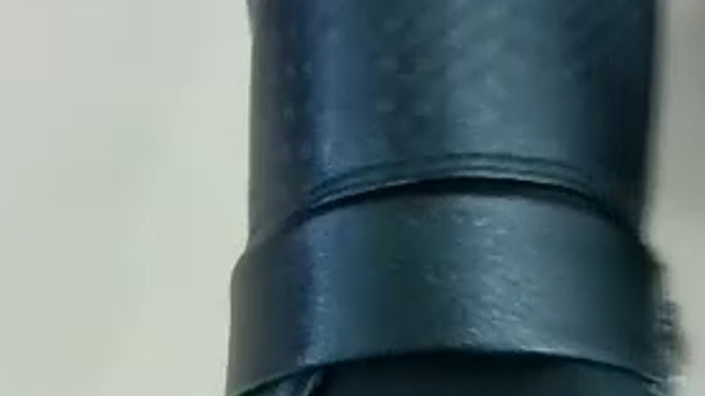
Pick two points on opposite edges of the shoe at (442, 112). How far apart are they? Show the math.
Real span ≈ 6.1 cm
Opposite edges: (253, 105), (650, 121)
Apparent span = √((650 - 253)² + (121 - 105)²) = 397 px
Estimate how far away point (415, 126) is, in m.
0.119
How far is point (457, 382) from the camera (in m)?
0.110
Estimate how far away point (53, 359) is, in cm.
38.2
